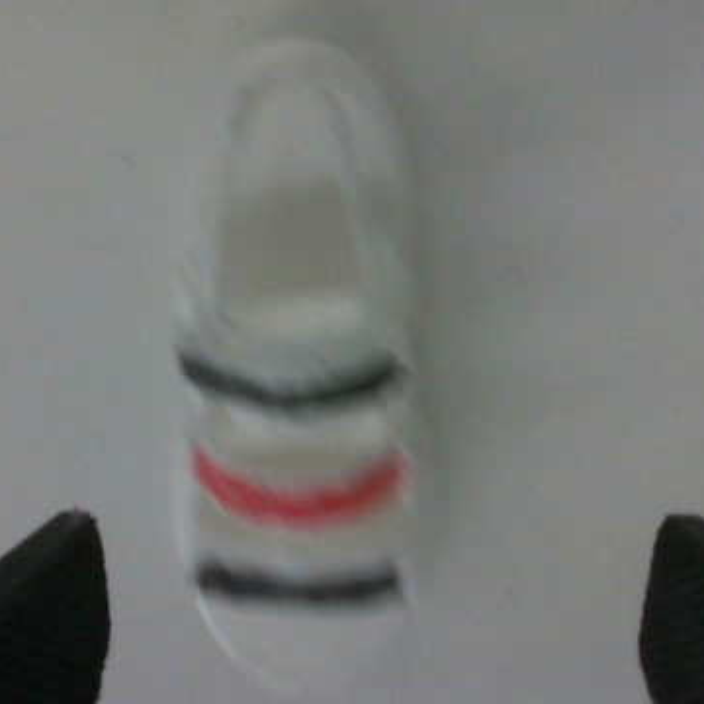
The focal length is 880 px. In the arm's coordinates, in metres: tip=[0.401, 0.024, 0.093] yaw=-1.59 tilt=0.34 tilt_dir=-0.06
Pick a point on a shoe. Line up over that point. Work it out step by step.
Shoe: at (300, 593)
Going straight down, the gripper lands at: (347, 503)
Offset right in the picture ≈ -0.011 m
Offset up in the picture ≈ -0.018 m
Picture right, in the arm's axes = (cos(yaw), sin(yaw)) = (cos(-1.59), sin(-1.59)) = (-0.019, -1.000)
Picture up, in the arm's axes = (-sin(yaw), cos(yaw)) = (1.000, -0.019)
Move = offset right × picture right + offset up × picture up = -0.011 × (-0.019, -1.000) + (-0.018) × (1.000, -0.019) = (-0.018, 0.011) m
Target = tip + move = (0.401, 0.024) + (-0.018, 0.011) = (0.383, 0.035) m
Length of the move = √((-0.018)² + 0.011²) = 0.021 m
Lined up before moving (within 0.02 m)? 0.021 ≥ 0.02, so no
